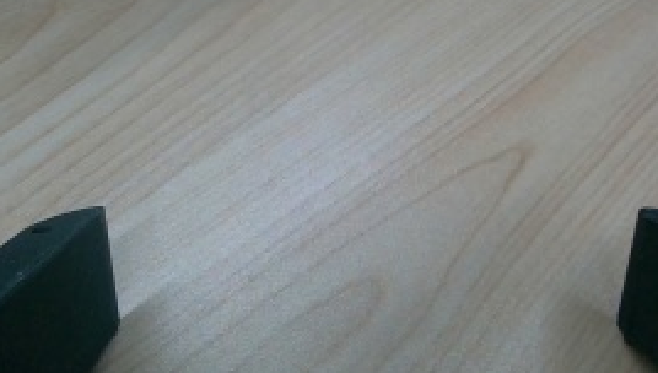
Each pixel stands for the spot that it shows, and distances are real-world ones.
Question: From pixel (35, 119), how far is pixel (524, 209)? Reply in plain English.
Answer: My estimate is 90 millimetres.

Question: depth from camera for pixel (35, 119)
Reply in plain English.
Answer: Its depth is about 99 millimetres.

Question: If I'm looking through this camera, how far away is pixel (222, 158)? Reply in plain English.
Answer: It's 95 millimetres away.

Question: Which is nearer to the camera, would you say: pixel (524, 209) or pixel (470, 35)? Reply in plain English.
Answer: Looks like pixel (524, 209).

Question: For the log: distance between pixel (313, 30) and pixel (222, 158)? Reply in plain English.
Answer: Around 41 millimetres, point to point.

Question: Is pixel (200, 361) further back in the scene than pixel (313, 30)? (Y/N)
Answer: N

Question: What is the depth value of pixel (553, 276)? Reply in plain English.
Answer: Estimated at 82 millimetres.

